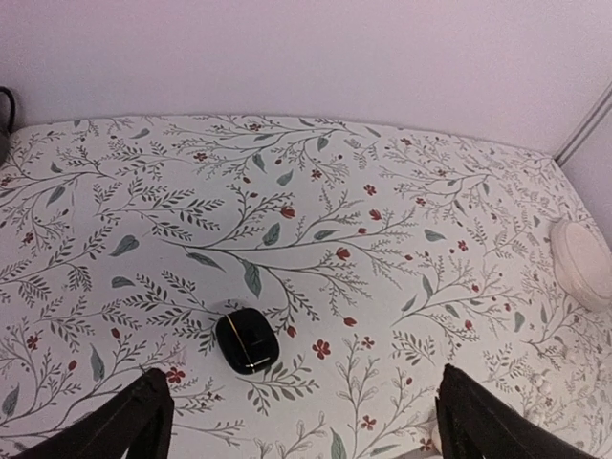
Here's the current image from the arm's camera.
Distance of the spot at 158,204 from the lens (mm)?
322 mm.
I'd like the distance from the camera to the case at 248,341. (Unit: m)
0.242 m.
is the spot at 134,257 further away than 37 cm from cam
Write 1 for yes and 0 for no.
0
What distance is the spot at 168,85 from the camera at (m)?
0.375 m.
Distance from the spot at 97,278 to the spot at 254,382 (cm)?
17.2 cm.
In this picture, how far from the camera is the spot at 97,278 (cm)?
25.9 cm.
